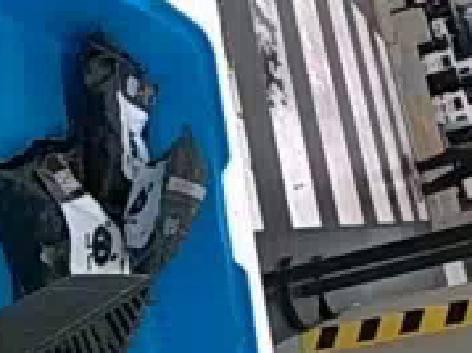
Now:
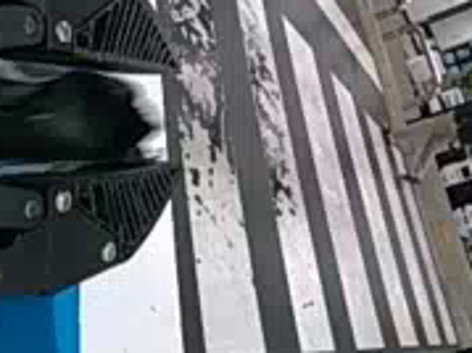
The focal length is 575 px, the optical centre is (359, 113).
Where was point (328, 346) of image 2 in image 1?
[315, 222]
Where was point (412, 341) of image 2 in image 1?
[389, 217]
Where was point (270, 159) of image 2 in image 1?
[263, 53]
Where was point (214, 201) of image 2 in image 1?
hidden
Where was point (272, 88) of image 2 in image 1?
out of view
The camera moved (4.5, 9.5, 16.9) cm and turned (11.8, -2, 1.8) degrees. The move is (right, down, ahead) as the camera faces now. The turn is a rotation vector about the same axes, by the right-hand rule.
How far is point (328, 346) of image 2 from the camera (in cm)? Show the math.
In image 1: (315, 222)
Lens distortion: small
With the camera's turn undone = (315, 222) rotated by (-11.8, 2, -1.8) degrees = (339, 352)
Parallax in x = 339 − 328 = 11 px
Pixels from centre = 339 − 359 = -20 px
Depth = (focal length × move right − pixels from centre × move ahead) / parallax = (575 × 4.5 − (-20) × 16.9) / 11 = (2587.5 − (-338)) / 11 = 2925.5 / 11 = 266.0 cm
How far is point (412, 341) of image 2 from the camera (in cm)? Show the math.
In image 1: (389, 217)
Lens distortion: small
With the camera's turn undone = (389, 217) rotated by (-11.8, 2, -1.8) degrees = (417, 345)
Parallax in x = 417 − 412 = 5 px, too small to triangulate
Depth ≈ 430.1 cm
